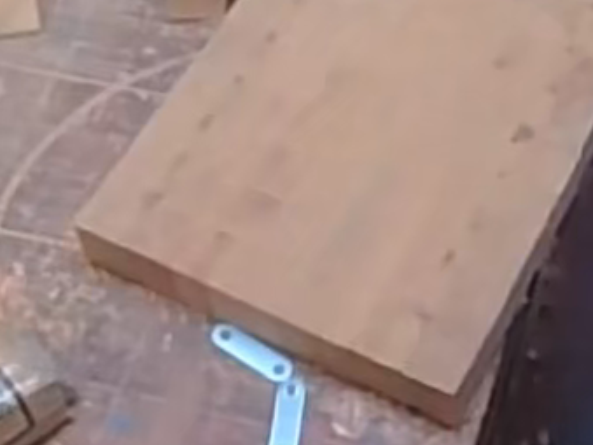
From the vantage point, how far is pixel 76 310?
2.572 feet

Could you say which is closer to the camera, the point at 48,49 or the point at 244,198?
the point at 244,198

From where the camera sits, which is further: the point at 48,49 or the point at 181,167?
the point at 48,49

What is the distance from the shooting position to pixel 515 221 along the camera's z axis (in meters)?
0.74

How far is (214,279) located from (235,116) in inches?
5.08

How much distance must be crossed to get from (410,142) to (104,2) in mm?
292

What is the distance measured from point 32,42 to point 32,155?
101mm

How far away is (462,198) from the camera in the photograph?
751mm

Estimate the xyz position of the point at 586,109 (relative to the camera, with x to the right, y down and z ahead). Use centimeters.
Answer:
(18.1, -7.0, 78.4)

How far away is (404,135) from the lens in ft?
2.58

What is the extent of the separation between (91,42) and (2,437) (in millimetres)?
326

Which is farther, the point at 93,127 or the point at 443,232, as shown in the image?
the point at 93,127

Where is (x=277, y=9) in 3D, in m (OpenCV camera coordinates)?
(-0.013, -0.144, 0.856)

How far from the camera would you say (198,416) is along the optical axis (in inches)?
28.92

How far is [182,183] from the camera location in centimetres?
78.0

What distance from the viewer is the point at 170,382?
0.75 metres

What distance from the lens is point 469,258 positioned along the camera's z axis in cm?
72.7

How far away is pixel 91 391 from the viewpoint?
752 mm

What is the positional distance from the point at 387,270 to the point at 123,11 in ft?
1.10

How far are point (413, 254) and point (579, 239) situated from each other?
3.278 feet

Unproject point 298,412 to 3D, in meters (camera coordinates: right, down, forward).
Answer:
(0.001, 0.109, 0.727)
